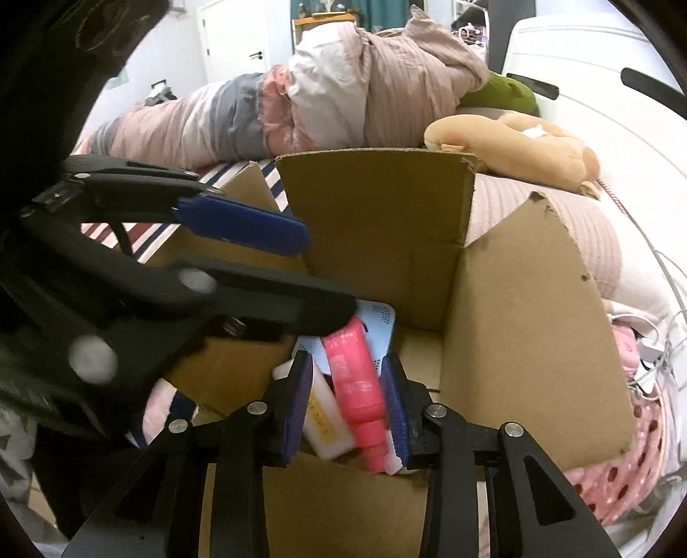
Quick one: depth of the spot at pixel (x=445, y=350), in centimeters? Approximately 21.2 centimeters.
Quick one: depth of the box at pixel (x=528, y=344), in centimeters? Approximately 9.3 centimeters.
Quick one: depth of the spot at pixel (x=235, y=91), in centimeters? Approximately 48.3 centimeters.
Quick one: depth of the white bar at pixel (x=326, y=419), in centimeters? Approximately 17.6 centimeters.
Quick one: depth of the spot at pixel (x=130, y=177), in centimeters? Approximately 7.1 centimeters.
